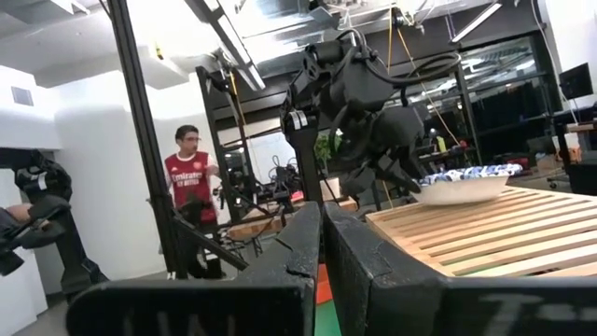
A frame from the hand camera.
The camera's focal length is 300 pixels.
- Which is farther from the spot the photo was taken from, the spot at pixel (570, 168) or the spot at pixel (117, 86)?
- The spot at pixel (117, 86)
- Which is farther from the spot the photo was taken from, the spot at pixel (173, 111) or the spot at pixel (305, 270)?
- The spot at pixel (173, 111)
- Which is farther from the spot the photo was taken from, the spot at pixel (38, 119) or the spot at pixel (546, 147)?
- The spot at pixel (546, 147)
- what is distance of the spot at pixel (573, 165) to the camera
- 3.23 metres
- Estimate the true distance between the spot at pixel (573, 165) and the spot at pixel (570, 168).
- 0.04 metres
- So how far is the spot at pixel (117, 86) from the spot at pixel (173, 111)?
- 0.78 metres
